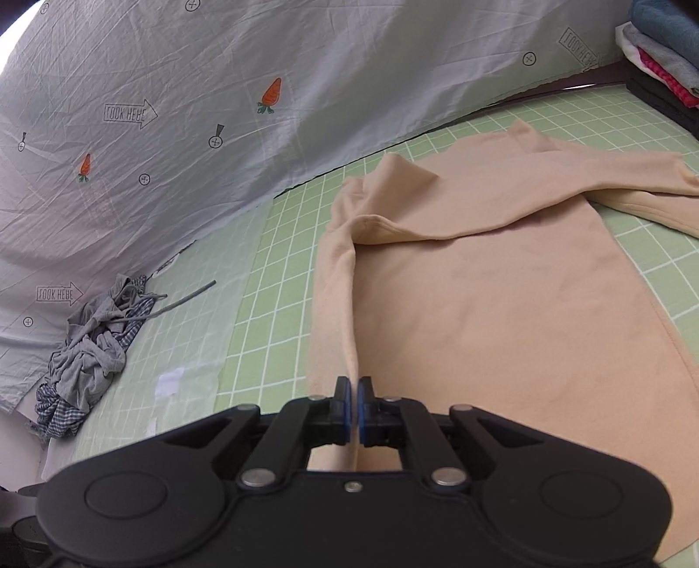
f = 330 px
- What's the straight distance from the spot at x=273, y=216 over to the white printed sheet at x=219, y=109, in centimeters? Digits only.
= 23.7
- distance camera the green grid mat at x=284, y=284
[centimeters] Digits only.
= 37.8
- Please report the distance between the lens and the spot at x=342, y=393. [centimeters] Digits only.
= 11.1
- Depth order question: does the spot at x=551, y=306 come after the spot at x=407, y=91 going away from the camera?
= Nope.
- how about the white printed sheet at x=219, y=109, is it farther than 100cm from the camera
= Nope.
